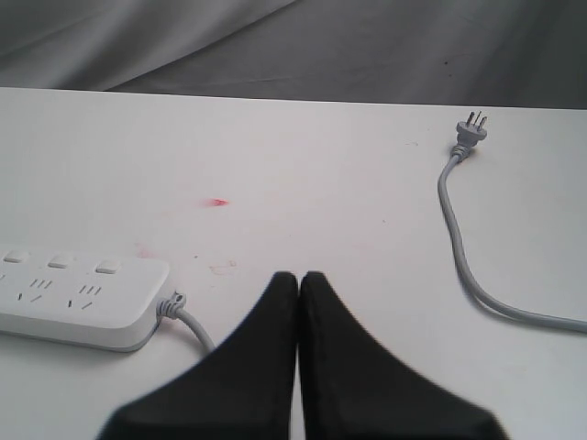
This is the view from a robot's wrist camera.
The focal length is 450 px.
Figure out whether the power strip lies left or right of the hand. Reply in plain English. Left for the power strip.
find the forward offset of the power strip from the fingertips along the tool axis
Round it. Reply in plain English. The power strip is 18 centimetres ahead.
